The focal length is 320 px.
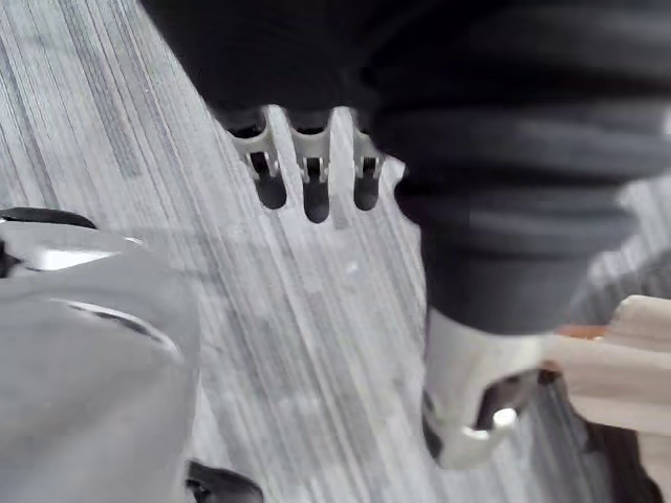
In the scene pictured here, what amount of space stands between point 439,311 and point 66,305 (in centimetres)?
19.1

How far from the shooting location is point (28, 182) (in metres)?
0.512

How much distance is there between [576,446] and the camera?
0.688m

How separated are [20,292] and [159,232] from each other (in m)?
0.425

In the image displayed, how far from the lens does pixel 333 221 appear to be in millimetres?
593

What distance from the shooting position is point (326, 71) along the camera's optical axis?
0.066m

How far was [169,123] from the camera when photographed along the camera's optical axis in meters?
0.551

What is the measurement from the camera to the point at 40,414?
0.389 ft

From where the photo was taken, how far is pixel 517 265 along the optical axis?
0.049m

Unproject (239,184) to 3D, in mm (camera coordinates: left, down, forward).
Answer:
(187, -136, 572)

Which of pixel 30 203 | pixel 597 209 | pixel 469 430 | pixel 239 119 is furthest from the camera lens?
pixel 30 203

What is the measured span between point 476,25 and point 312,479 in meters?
0.696

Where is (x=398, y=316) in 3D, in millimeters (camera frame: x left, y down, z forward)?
(-105, 107, 606)

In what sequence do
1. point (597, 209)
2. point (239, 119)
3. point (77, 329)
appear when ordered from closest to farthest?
point (597, 209) → point (239, 119) → point (77, 329)

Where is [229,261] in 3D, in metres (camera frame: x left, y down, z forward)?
(0.204, 0.001, 0.564)

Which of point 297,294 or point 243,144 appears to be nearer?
point 243,144

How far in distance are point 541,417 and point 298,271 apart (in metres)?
0.597

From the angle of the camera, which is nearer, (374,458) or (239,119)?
(239,119)

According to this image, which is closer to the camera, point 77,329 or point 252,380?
point 77,329

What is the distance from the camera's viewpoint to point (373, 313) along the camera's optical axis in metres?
0.594

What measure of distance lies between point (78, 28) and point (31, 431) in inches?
27.50

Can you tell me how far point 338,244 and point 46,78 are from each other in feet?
1.822

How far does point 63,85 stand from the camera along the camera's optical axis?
1.724 ft
